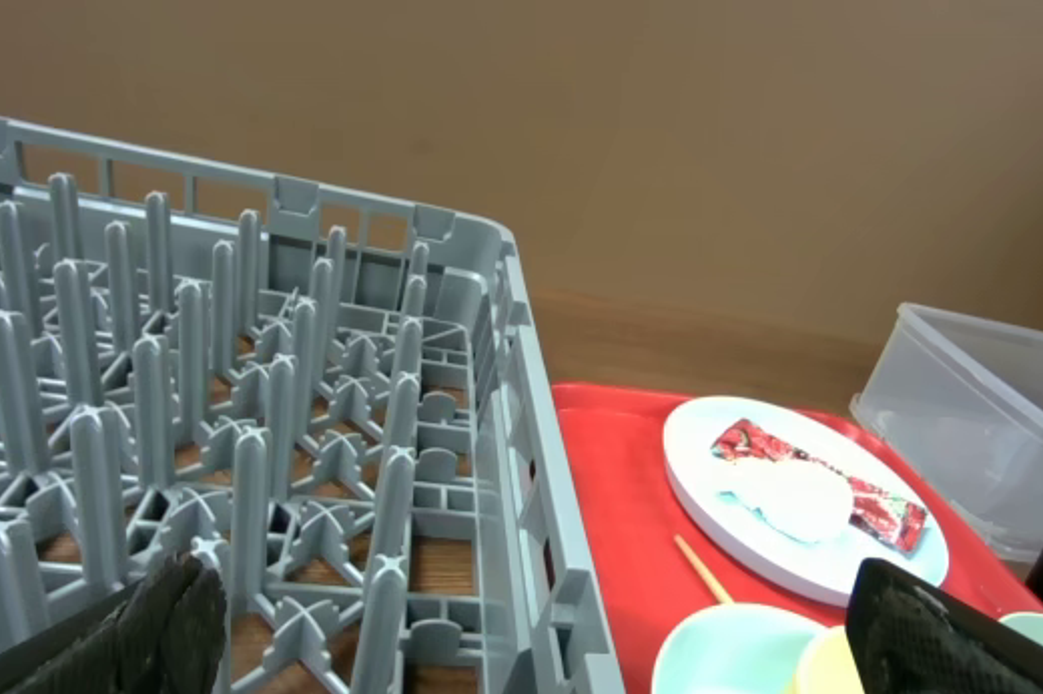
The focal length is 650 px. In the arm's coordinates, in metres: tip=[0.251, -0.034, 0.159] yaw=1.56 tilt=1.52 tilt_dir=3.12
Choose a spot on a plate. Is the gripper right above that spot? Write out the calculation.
Plate: pixel (809, 568)
Going straight down, the gripper lands: below the image
Offset right in the image ≈ 0.193 m
Offset up in the image ≈ 0.188 m
Image right, in the arm's axes = (cos(yaw), sin(yaw)) = (cos(1.56), sin(1.56)) = (0.011, 1.000)
Image up, in the arm's axes = (-sin(yaw), cos(yaw)) = (-1.000, 0.011)
Move = offset right × image right + offset up × image up = 0.193 × (0.011, 1.000) + 0.188 × (-1.000, 0.011) = (-0.186, 0.195) m
Goal = tip + move = (0.251, -0.034) + (-0.186, 0.195) = (0.065, 0.161) m
Distance to move = √((-0.186)² + 0.195²) = 0.269 m
Lined up (within 0.02 m)? 0.269 ≥ 0.02, so no
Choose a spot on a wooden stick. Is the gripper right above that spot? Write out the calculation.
Wooden stick: pixel (692, 560)
Going straight down, the gripper lands: below the image
Offset right in the image ≈ 0.131 m
Offset up in the image ≈ 0.190 m
Image right, in the arm's axes = (cos(yaw), sin(yaw)) = (cos(1.56), sin(1.56)) = (0.011, 1.000)
Image up, in the arm's axes = (-sin(yaw), cos(yaw)) = (-1.000, 0.011)
Move = offset right × image right + offset up × image up = 0.131 × (0.011, 1.000) + 0.190 × (-1.000, 0.011) = (-0.189, 0.133) m
Goal = tip + move = (0.251, -0.034) + (-0.189, 0.133) = (0.062, 0.099) m
Distance to move = √((-0.189)² + 0.133²) = 0.231 m
Lined up (within 0.02 m)? 0.231 ≥ 0.02, so no
